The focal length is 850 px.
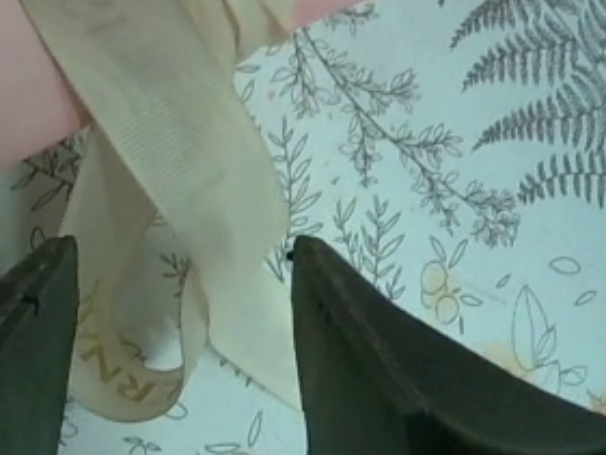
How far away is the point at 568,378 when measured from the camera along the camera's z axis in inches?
11.00

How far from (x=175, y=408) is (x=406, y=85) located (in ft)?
0.35

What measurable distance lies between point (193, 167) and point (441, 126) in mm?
108

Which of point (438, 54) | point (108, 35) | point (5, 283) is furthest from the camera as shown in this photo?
point (438, 54)

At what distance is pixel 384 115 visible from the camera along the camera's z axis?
0.781ft

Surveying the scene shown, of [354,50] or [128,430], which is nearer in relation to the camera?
[128,430]

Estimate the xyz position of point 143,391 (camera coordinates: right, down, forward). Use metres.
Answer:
(-0.038, 0.038, 0.200)

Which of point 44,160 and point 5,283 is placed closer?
point 5,283

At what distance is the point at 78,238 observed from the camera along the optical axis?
17.8cm

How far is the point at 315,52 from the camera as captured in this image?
226mm

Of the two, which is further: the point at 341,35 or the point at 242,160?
the point at 341,35

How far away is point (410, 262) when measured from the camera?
0.25 metres

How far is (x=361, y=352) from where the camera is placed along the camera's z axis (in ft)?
0.31

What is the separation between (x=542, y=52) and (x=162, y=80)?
0.498 ft

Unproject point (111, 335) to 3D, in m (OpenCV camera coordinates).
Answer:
(-0.046, 0.025, 0.200)

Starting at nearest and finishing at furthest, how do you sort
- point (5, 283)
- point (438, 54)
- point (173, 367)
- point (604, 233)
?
point (5, 283) < point (173, 367) < point (438, 54) < point (604, 233)

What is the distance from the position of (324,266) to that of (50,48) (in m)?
0.06

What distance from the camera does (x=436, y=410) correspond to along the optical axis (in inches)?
3.10

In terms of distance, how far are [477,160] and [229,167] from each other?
0.369 ft

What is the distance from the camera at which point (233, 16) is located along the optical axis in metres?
0.15

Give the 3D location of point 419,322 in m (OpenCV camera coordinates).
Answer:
(0.014, 0.011, 0.108)

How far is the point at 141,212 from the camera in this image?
7.04 inches

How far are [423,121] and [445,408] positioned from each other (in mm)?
173
